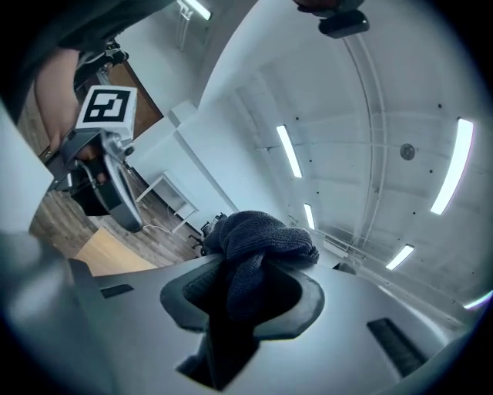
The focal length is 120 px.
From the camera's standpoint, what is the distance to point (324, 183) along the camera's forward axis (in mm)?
2746

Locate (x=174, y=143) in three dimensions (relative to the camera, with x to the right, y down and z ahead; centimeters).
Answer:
(-170.8, -126.0, 244.2)

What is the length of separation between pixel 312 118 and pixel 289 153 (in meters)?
0.847

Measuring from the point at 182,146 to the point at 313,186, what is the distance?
146.29 inches

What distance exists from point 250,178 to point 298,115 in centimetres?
216.7

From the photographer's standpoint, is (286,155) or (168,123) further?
(286,155)

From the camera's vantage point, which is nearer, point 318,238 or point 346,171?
point 346,171

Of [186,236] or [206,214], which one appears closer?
[186,236]

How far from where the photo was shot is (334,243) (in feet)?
10.358

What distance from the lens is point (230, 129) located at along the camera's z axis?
9.577ft

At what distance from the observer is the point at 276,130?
2686 millimetres

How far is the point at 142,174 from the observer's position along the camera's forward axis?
228.8 centimetres

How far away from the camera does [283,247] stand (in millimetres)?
79

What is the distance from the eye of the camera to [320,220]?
386.1 cm

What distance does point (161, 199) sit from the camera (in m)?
2.695

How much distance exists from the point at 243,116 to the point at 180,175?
2.374 m

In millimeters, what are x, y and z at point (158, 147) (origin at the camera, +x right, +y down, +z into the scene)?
(-2029, -1166, 2301)
